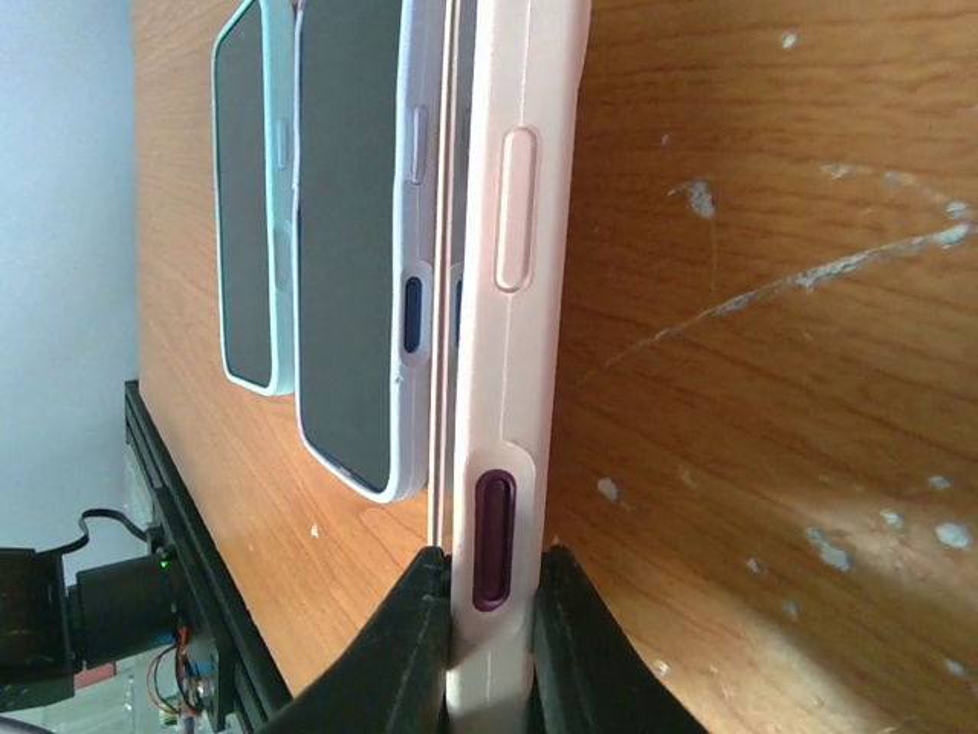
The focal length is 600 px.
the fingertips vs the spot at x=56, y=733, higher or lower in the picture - Higher.
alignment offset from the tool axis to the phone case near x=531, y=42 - Right by 0.003 metres, up by 0.074 metres.
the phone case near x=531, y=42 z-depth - 0.064 metres.
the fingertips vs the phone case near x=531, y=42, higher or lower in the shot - Lower.
